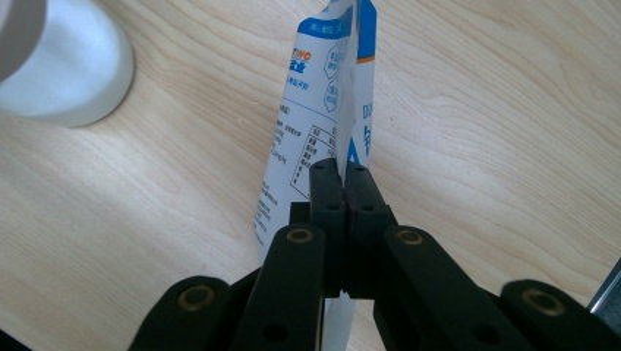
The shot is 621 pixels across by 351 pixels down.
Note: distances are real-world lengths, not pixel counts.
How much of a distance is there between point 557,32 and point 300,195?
22.4cm

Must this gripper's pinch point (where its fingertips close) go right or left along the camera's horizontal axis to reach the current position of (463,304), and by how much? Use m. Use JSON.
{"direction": "right", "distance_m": 0.017}

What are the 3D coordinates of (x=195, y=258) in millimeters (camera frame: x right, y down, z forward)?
(-74, 54, 207)

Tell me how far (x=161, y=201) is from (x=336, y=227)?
6.34 inches

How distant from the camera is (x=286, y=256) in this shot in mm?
66

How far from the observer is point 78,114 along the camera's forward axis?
0.183 metres

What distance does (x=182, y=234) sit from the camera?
206 mm

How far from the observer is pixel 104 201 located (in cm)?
20.3

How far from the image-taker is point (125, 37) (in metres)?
0.196

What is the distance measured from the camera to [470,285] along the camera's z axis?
58 mm

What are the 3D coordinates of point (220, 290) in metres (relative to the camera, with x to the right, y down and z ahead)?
(-0.017, 0.021, 0.059)

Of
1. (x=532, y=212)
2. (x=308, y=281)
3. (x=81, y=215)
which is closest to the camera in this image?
(x=308, y=281)

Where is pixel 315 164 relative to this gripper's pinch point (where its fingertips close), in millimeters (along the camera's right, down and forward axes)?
(-7, -11, 6)

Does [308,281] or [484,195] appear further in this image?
[484,195]

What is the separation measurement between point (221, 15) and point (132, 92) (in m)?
0.077

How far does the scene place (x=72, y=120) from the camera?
0.612ft

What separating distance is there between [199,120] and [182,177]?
0.039 m

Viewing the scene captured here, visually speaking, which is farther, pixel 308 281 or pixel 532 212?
pixel 532 212

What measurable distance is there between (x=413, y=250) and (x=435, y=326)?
2.0 centimetres

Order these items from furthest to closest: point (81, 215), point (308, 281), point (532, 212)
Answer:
point (532, 212)
point (81, 215)
point (308, 281)

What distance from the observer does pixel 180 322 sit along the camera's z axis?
0.051 meters

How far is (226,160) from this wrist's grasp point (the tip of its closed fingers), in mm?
116

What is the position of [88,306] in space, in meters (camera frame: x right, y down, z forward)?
(-0.142, 0.084, 0.202)

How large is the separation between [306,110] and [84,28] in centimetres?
12.2

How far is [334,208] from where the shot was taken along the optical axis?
0.083 meters

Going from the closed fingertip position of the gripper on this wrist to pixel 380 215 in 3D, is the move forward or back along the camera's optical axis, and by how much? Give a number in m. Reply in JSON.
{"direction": "back", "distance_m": 0.033}
